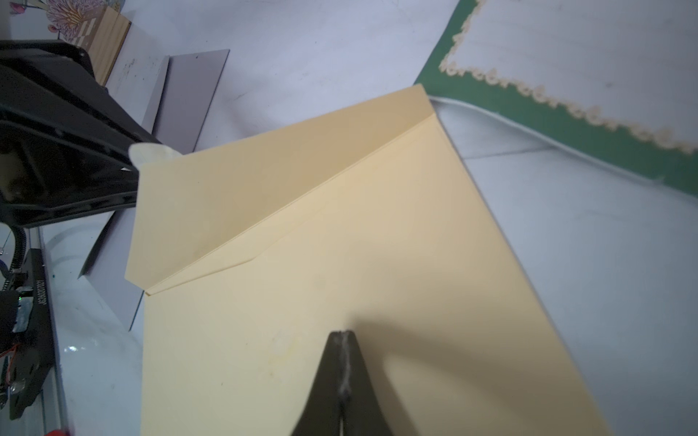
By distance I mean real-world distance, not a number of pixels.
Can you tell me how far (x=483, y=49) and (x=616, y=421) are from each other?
0.383ft

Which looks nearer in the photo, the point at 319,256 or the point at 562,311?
the point at 562,311

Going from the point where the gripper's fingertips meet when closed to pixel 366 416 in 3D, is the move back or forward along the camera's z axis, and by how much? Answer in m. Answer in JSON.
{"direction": "back", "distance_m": 0.036}

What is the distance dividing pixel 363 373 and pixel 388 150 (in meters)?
0.075

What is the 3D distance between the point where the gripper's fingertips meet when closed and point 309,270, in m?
0.031

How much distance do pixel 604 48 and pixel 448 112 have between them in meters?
0.048

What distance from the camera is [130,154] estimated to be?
0.101 meters

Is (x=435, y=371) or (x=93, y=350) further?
(x=93, y=350)

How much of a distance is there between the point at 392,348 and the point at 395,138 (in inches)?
2.92

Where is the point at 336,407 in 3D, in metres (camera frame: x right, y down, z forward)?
(-0.001, 0.048, 0.063)

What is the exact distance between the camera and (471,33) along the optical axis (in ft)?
0.334

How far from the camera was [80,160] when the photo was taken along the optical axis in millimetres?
115

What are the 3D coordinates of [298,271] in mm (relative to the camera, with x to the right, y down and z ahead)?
(-19, 26, 108)

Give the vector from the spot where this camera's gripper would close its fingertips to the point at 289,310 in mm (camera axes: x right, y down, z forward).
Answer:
(-23, -10, 11)

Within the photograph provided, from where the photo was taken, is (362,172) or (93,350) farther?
(93,350)

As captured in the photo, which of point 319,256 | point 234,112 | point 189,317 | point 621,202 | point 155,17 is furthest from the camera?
point 155,17

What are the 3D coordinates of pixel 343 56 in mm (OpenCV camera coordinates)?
(2, -79, 135)

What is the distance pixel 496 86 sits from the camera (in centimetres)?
9.2

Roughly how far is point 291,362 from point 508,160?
11.1cm

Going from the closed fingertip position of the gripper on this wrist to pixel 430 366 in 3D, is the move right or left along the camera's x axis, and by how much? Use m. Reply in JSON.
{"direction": "right", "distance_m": 0.029}

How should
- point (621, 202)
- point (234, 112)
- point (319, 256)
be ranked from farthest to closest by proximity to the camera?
point (234, 112) > point (319, 256) > point (621, 202)

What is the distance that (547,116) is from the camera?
83 mm

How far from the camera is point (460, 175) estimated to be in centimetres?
8.8

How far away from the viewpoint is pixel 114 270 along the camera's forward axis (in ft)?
0.703

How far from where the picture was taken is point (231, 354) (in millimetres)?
117

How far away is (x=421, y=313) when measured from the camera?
8.3cm

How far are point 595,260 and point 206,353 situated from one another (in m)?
0.163
